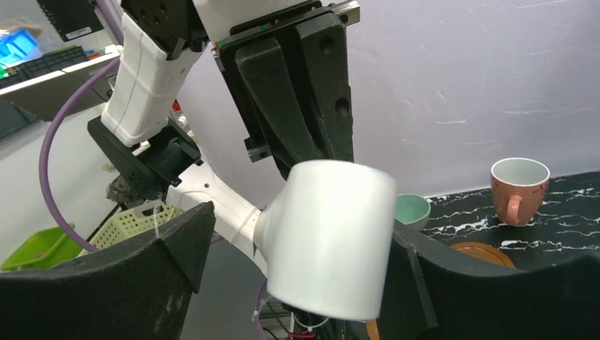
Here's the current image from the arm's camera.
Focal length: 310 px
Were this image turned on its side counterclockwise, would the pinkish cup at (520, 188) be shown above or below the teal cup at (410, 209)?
above
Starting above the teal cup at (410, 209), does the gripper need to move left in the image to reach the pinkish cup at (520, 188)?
no
